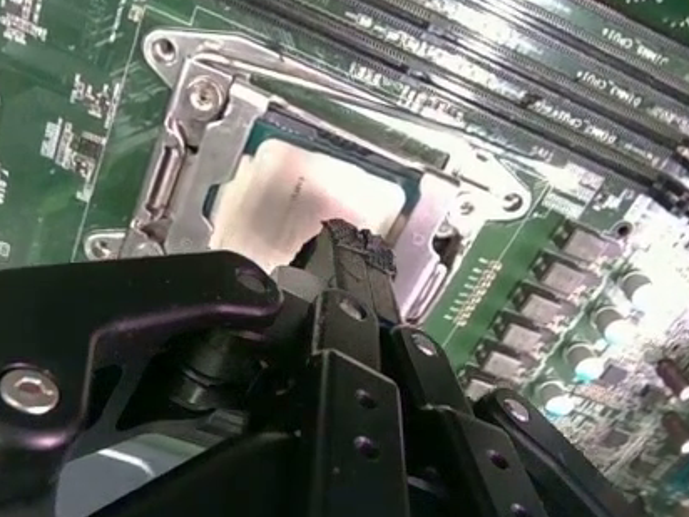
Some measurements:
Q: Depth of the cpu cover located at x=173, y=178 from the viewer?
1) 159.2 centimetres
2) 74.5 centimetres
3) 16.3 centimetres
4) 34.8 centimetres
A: 3
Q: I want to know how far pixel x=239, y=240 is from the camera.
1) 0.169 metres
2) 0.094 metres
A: 1
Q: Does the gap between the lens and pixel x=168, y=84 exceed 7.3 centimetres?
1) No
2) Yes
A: 2
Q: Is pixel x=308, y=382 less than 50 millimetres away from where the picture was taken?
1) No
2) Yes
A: 1
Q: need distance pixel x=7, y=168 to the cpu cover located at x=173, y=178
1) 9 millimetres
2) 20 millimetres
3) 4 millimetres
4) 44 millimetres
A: 4
